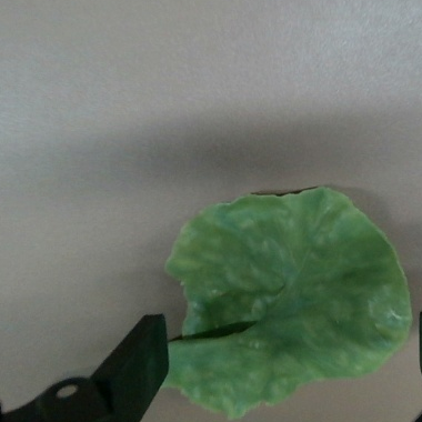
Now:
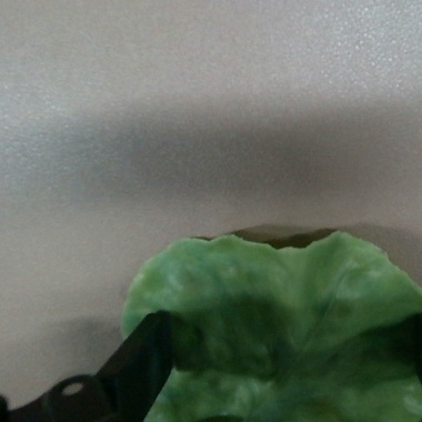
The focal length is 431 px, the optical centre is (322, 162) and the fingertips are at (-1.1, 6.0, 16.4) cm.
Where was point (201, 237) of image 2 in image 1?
[228, 198]
